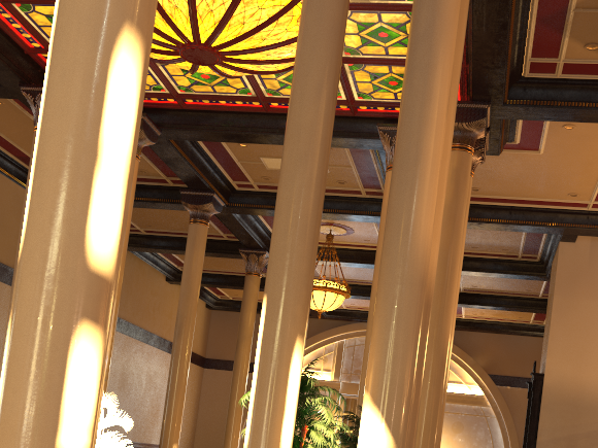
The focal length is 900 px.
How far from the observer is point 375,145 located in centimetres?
1339

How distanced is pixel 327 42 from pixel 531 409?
36.6 feet

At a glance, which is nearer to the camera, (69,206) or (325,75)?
(69,206)

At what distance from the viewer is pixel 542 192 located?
15.3 m

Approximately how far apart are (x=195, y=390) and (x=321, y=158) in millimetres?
22688

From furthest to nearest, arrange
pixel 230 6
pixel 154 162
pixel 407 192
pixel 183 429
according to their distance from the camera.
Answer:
1. pixel 183 429
2. pixel 154 162
3. pixel 230 6
4. pixel 407 192

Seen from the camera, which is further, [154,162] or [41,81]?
[154,162]

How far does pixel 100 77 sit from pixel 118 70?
0.07m

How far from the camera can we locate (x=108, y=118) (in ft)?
10.7

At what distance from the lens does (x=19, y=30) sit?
39.3 ft

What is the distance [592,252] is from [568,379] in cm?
239

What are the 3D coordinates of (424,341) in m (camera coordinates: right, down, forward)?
(1.01, 0.92, 7.10)

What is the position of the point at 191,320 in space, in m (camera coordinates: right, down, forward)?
(-1.92, 1.72, 16.17)

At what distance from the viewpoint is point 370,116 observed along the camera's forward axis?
13.0m

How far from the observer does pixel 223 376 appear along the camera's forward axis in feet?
95.2

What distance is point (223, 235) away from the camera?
20.7 m

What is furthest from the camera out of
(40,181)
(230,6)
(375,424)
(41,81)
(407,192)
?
(41,81)

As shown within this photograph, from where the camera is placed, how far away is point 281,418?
625cm

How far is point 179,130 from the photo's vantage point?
13794 millimetres

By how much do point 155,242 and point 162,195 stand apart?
4.12 meters

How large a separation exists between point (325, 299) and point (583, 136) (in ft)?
22.9

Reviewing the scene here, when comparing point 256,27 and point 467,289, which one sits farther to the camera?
point 467,289

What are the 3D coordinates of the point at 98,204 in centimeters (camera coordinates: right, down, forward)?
(-69, -6, 319)
